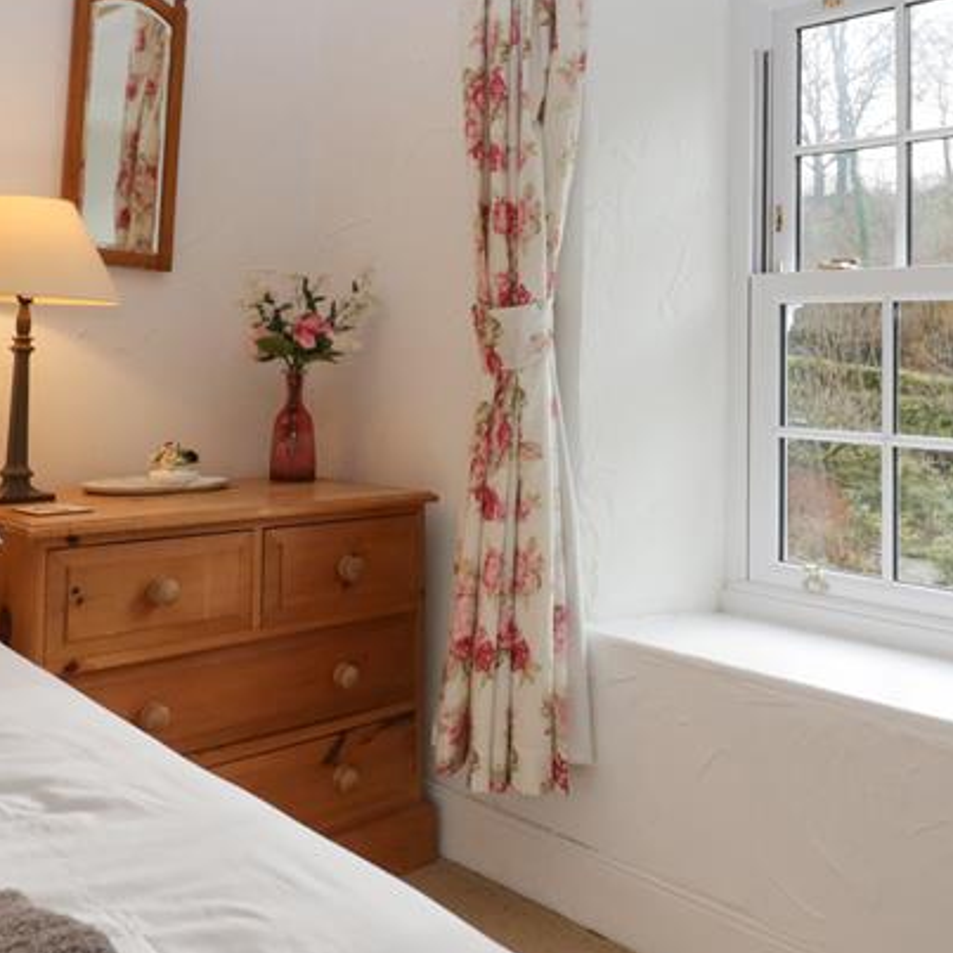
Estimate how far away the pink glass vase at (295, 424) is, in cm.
266.4
